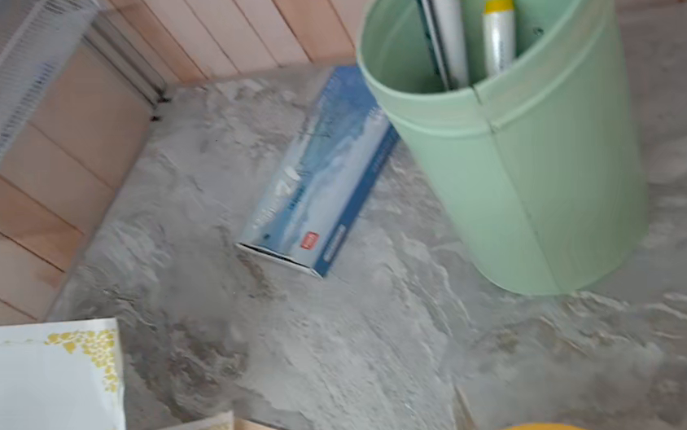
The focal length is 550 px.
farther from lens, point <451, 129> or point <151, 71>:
point <151, 71>
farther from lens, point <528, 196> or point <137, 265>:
point <137, 265>
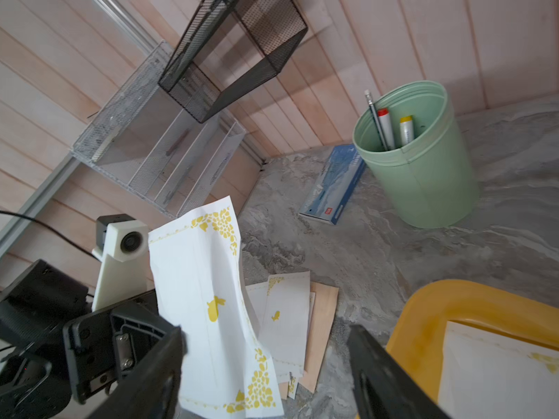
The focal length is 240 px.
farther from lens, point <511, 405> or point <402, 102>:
point <402, 102>
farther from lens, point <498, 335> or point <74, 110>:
point <74, 110>
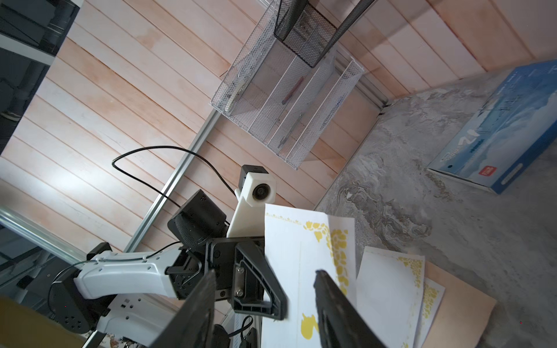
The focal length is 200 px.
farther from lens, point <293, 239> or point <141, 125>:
point <141, 125>
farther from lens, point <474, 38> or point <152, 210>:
point <152, 210>
